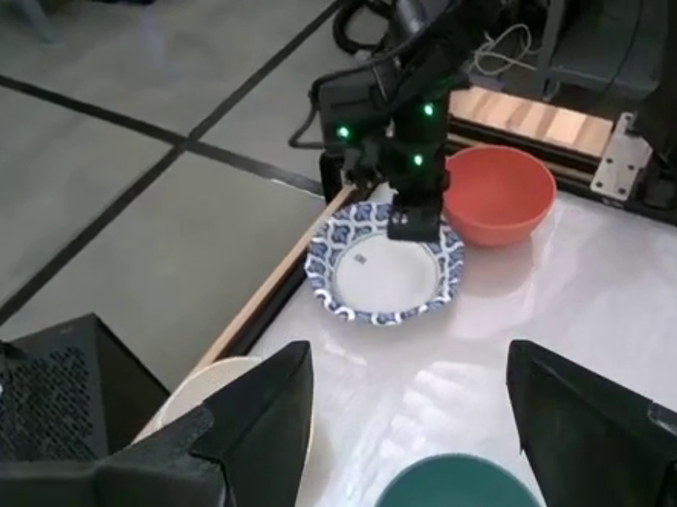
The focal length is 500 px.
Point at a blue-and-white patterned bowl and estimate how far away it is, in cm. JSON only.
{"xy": [381, 280], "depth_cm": 65.1}
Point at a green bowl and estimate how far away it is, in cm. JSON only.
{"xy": [456, 504], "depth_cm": 44.7}
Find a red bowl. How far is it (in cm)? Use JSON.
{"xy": [500, 196], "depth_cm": 69.7}
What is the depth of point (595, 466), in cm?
7.3
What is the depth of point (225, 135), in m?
2.295
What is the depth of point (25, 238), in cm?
192.5
